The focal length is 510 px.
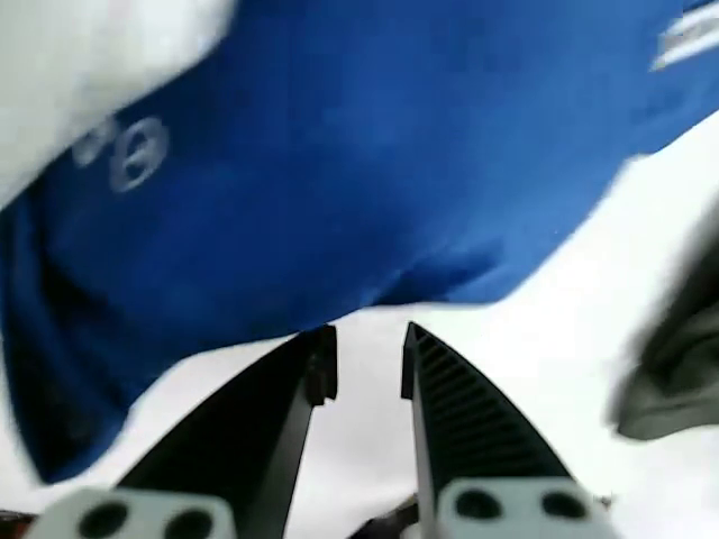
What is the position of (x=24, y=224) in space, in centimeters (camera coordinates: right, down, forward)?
(-7.0, -0.9, 10.6)

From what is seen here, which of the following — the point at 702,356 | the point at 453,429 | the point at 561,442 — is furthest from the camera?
the point at 561,442

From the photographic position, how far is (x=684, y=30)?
111mm

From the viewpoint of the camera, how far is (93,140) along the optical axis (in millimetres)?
92

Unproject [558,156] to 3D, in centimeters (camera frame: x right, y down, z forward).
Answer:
(3.2, -1.8, 8.1)

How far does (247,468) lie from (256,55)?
65mm

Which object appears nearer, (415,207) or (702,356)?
(415,207)

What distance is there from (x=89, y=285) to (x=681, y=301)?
195mm

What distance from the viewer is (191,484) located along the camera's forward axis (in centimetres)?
8.1

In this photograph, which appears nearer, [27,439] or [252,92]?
[252,92]

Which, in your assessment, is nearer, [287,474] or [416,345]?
[287,474]

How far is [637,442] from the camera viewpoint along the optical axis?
241mm

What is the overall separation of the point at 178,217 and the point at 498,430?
6.8 cm

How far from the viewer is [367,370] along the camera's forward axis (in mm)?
196

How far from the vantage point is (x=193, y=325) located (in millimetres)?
94

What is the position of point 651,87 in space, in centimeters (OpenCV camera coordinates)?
(6.8, -4.3, 11.9)

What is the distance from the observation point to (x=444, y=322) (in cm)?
18.5

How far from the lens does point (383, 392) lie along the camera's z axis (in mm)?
204

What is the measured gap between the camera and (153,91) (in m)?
0.081

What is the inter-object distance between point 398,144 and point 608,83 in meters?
0.035

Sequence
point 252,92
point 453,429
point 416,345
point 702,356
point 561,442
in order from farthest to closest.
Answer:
point 561,442 > point 702,356 > point 416,345 > point 453,429 > point 252,92

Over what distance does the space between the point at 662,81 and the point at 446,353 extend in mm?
82
